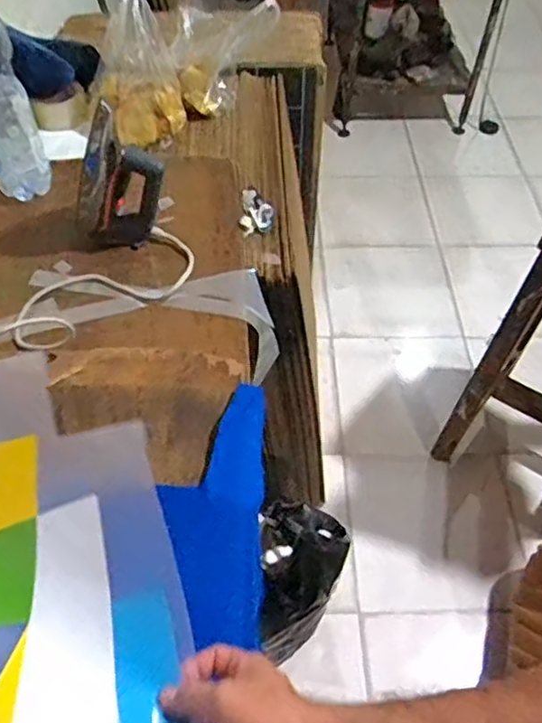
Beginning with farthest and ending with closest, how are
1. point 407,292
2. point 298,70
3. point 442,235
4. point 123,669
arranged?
point 442,235
point 407,292
point 298,70
point 123,669

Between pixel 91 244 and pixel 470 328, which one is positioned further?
pixel 470 328

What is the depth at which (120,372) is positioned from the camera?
852 millimetres

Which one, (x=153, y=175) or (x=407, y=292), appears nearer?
(x=153, y=175)

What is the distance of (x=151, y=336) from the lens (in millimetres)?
893

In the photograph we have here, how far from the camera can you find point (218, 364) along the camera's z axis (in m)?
0.850

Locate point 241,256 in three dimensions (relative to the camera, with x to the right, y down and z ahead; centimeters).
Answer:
(-4.6, -16.4, 99.8)

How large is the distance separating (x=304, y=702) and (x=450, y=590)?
1.121 metres

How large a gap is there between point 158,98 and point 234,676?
97.5 cm

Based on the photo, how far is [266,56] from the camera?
1401 millimetres

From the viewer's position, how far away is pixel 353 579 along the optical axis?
1.444 m

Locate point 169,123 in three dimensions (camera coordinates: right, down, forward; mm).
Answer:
(-183, -429, 1153)

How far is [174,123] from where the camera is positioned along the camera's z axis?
115.7 centimetres

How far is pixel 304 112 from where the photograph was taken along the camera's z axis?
4.775 ft

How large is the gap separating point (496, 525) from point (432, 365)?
0.510 metres

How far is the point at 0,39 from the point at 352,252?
4.672 feet

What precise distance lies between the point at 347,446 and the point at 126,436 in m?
1.221

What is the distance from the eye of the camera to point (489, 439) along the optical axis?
1.755 metres

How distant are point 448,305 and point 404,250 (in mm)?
282

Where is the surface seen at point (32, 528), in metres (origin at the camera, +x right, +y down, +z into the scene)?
(-0.193, 0.135, 0.523)

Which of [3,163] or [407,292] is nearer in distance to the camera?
[3,163]

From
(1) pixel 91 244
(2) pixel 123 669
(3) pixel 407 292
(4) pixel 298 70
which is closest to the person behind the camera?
(2) pixel 123 669

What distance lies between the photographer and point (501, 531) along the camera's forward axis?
5.282 feet
